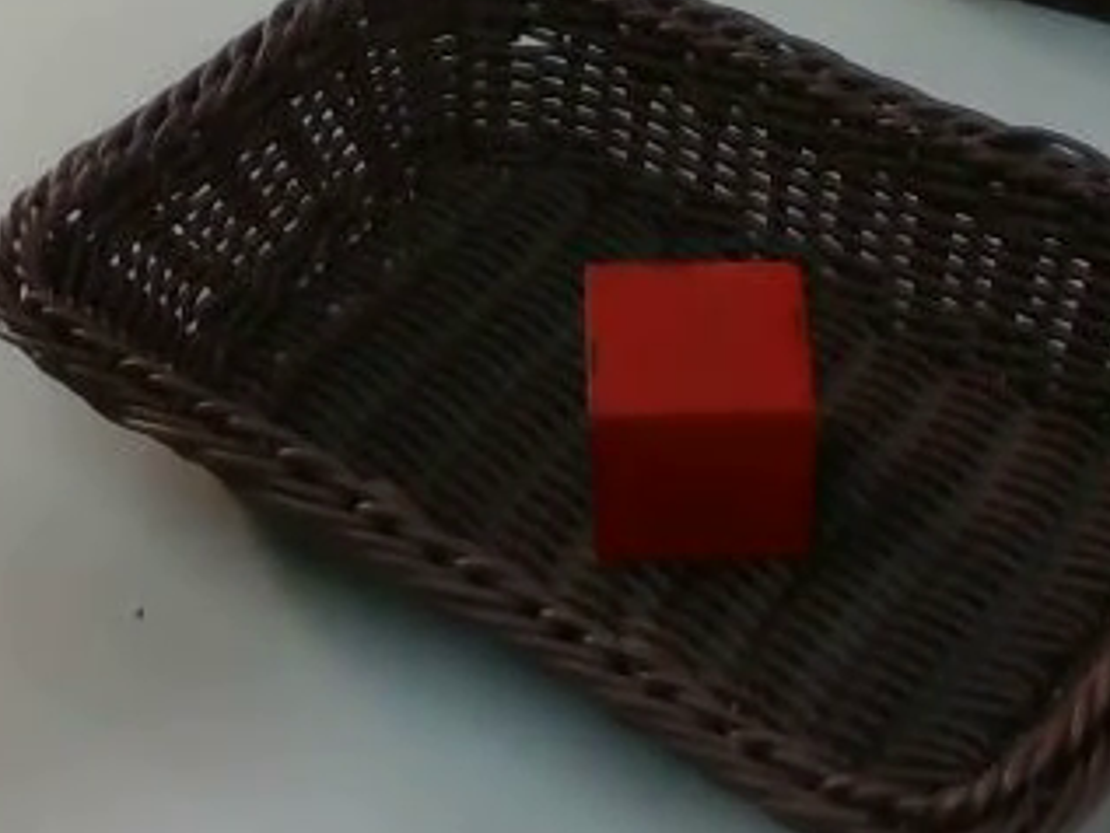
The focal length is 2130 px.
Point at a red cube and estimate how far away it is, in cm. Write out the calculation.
Pixel: (698, 407)
Edges: (702, 260), (702, 561)
Size in the image = 561 - 260 = 301 px
Real size ~ 6.9 cm
Distance = focal length * real size / size in the image = 2130 * 6.9 / 301 = 48.8 cm
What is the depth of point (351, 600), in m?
0.509
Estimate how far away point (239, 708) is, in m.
0.488
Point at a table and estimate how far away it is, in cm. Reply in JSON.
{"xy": [26, 806], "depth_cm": 47.2}
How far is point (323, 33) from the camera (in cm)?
56.7
